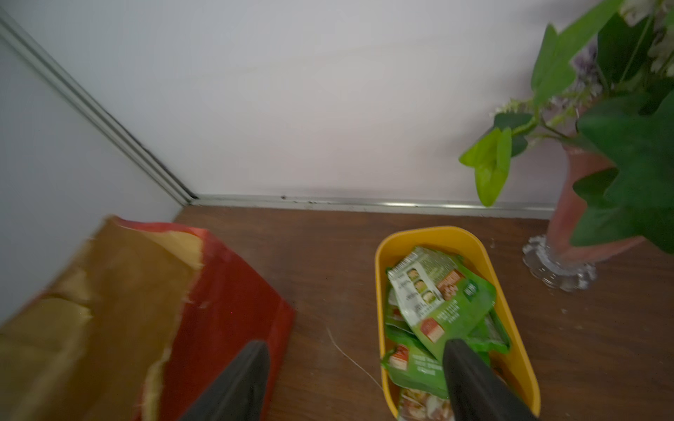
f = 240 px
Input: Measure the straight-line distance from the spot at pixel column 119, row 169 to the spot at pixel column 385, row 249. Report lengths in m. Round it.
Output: 0.66 meters
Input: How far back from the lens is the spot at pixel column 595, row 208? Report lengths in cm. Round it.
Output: 21 centimeters
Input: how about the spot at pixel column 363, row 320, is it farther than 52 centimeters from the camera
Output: nope
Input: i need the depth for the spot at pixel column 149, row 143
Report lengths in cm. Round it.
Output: 58 centimeters
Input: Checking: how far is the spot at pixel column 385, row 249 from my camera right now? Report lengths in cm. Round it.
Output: 40 centimeters
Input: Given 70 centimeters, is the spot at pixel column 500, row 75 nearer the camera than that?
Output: yep
